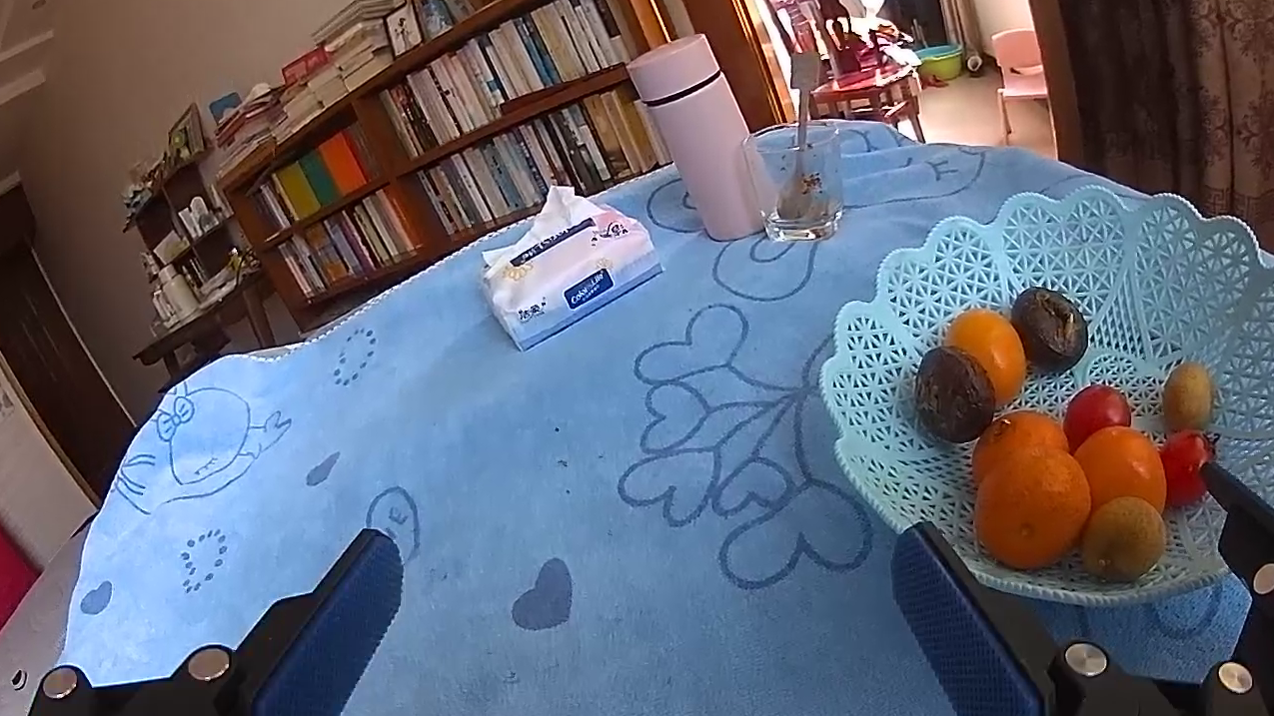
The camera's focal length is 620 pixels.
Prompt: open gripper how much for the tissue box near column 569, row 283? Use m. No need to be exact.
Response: 0.12 m

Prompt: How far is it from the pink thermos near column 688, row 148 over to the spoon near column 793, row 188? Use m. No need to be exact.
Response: 0.08 m

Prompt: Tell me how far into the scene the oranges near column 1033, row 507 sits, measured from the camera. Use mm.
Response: 152 mm

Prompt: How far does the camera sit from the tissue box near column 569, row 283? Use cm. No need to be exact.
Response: 44 cm

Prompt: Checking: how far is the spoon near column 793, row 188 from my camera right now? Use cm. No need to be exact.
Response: 42 cm

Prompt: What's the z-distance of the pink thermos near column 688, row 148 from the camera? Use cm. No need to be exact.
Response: 44 cm

